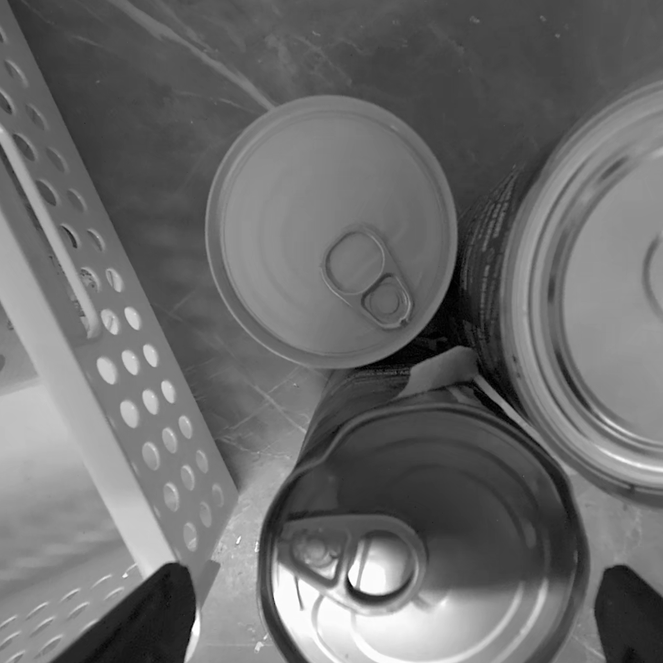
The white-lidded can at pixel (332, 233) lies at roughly 13.3 cm from the camera.
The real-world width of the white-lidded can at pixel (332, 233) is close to 7.6 cm.
